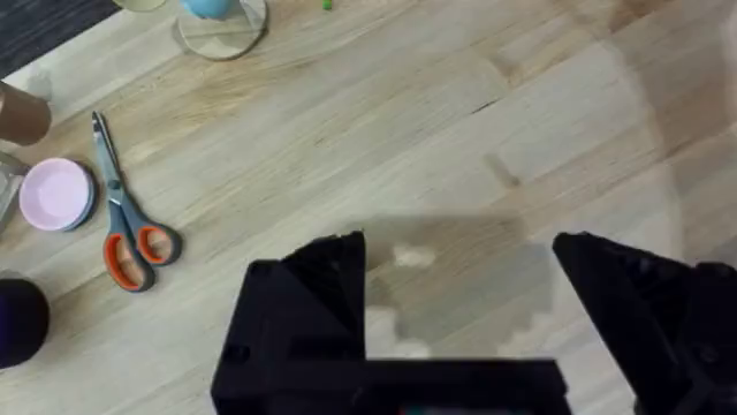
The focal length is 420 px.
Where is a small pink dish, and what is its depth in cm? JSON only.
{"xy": [58, 193], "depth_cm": 46.2}
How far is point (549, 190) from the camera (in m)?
0.418
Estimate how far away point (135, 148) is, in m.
0.472
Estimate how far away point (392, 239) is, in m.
0.429
